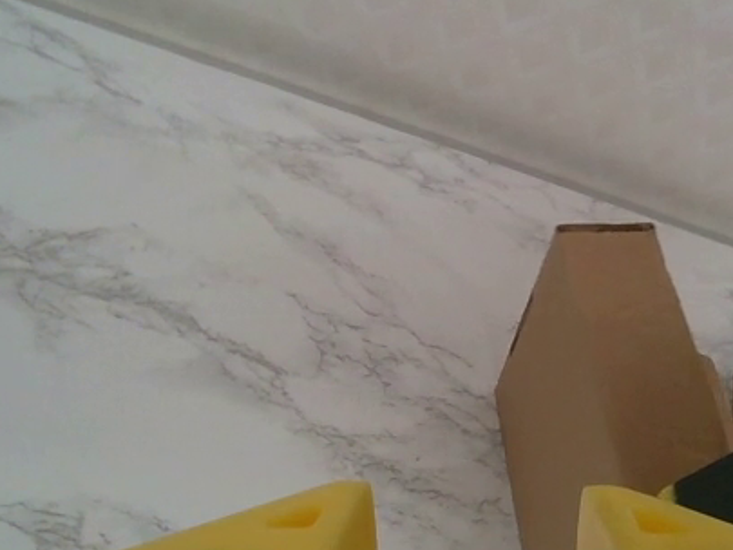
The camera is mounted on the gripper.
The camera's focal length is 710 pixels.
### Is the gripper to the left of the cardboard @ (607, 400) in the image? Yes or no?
Yes.

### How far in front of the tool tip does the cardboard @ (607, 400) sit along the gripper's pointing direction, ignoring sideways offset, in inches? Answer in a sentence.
Along the gripper's pointing direction, the cardboard @ (607, 400) lies ahead of the fingertips by 6.3 inches.

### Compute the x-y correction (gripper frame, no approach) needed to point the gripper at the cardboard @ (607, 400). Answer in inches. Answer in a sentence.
The sideways and vertical offset from the gripper's axis to the cardboard @ (607, 400) is 1.9 inches right and 4.0 inches down.

